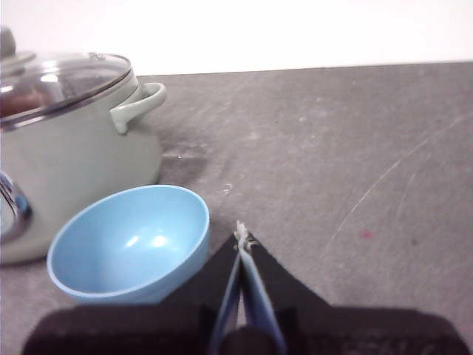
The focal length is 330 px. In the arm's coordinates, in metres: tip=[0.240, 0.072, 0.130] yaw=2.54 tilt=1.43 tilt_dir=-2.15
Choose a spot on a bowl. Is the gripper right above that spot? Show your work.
Bowl: pixel (128, 249)
Spot straight below the gripper: below the picture
Gap right in the picture ≈ -0.115 m
Gap up in the picture ≈ 0.125 m
Picture right, in the arm's axes = (cos(yaw), sin(yaw)) = (cos(2.54), sin(2.54)) = (-0.824, 0.566)
Picture up, in the arm's axes = (-sin(yaw), cos(yaw)) = (-0.566, -0.824)
Move = gap right · picture right + gap up · picture up = -0.115 · (-0.824, 0.566) + 0.125 · (-0.566, -0.824) = (0.024, -0.168) m
New position = tip + move = (0.240, 0.072) + (0.024, -0.168) = (0.264, -0.096) m
Length of the move = √(0.024² + (-0.168)²) = 0.170 m
Lined up (within 0.02 m)? 0.170 ≥ 0.02, so no
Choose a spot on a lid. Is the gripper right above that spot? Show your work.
Lid: pixel (45, 78)
Spot straight below the gripper: below the picture
Gap right in the picture ≈ -0.246 m
Gap up in the picture ≈ 0.320 m
Picture right, in the arm's axes = (cos(yaw), sin(yaw)) = (cos(2.54), sin(2.54)) = (-0.824, 0.566)
Picture up, in the arm's axes = (-sin(yaw), cos(yaw)) = (-0.566, -0.824)
Move = gap right · picture right + gap up · picture up = -0.246 · (-0.824, 0.566) + 0.320 · (-0.566, -0.824) = (0.022, -0.403) m
New position = tip + move = (0.240, 0.072) + (0.022, -0.403) = (0.262, -0.331) m
Length of the move = √(0.022² + (-0.403)²) = 0.404 m
Lined up (within 0.02 m)? 0.404 ≥ 0.02, so no
